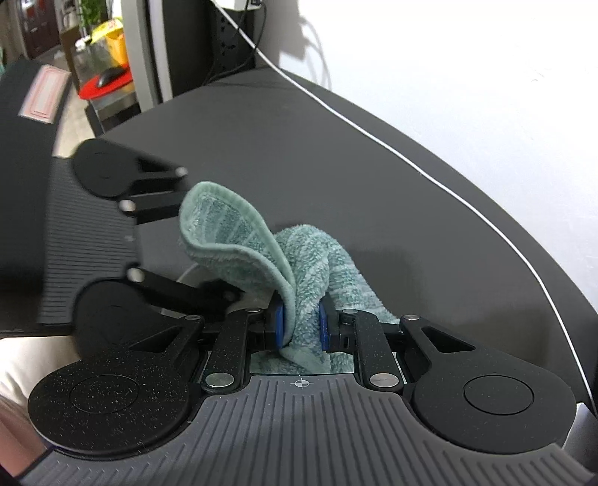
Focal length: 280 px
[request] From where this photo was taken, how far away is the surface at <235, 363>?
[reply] Roughly 65 millimetres from the viewpoint.
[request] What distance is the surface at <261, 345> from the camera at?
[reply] 92 millimetres, roughly.
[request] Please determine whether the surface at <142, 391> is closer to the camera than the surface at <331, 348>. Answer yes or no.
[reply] yes
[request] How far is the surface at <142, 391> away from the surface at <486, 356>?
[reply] Around 89 millimetres.
